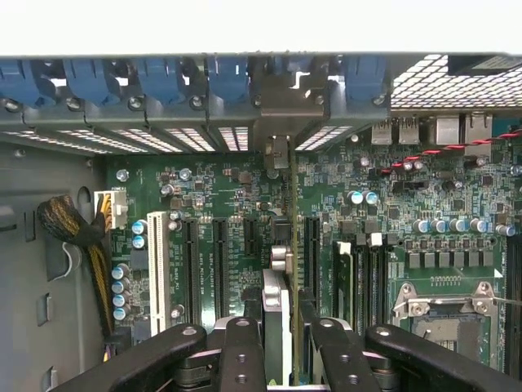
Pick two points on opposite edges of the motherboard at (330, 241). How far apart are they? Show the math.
True size ≈ 26.5 cm
Endpoints: (126, 226), (506, 254)
Size in the image = √((506 - 126)² + (254 - 226)²) = 381 px
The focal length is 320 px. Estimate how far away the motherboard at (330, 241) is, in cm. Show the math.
Depth = focal length × true size / size in the image = 320 × 26.5 / 381 = 22.3 cm
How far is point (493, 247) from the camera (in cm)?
22.4
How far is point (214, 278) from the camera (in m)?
0.217
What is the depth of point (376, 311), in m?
0.222
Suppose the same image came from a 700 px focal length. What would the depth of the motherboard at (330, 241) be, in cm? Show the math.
Depth = focal length × true size / size in the image = 700 × 26.5 / 381 = 48.7 cm
